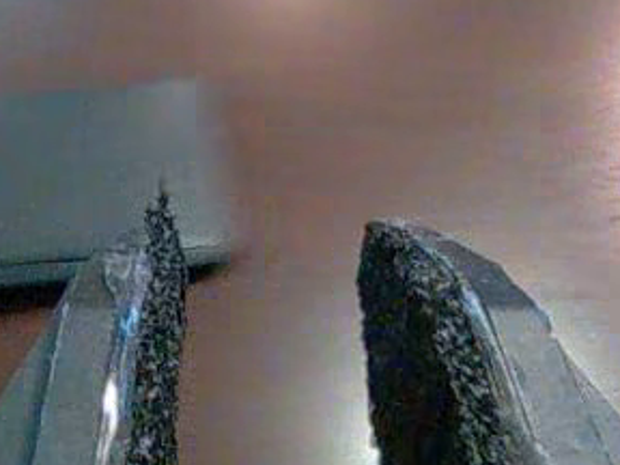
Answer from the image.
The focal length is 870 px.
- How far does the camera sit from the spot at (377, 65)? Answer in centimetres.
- 22.0 centimetres.
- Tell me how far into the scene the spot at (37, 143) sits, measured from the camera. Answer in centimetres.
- 19.3 centimetres.
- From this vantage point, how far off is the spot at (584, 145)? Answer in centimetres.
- 19.6 centimetres.
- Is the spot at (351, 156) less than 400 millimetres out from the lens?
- Yes.
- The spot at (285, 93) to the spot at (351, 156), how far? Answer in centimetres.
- 2.9 centimetres.
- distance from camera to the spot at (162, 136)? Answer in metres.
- 0.194 metres.
